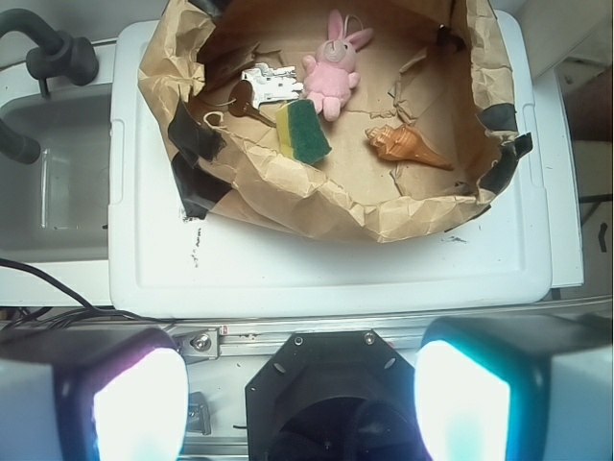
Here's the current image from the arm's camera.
the point at 420,95 depth (from camera)	29.4 centimeters
the point at 412,298 depth (from camera)	28.2 centimeters
camera-to-point at 439,77 distance	29.2 centimeters
distance from the point at 439,77 to the point at 51,93	42.2 centimeters
the point at 412,298–the point at 345,311 distance	6.1 centimeters
distance from camera to the point at 51,93	33.9 centimeters
the point at 345,311 depth (from camera)	28.4 centimeters
